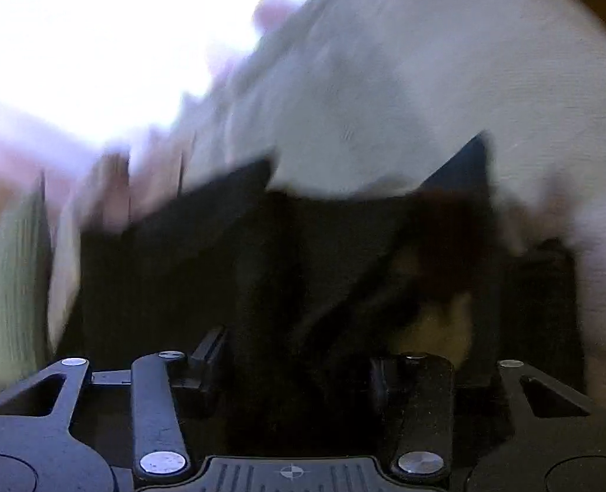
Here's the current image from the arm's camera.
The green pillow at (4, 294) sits 23 inches from the camera.
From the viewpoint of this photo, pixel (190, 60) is 51 inches away.
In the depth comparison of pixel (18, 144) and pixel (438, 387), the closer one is pixel (438, 387).
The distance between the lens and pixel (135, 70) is 51 inches.
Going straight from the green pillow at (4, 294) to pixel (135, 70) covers 39 inches.
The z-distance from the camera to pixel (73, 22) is 43 inches.
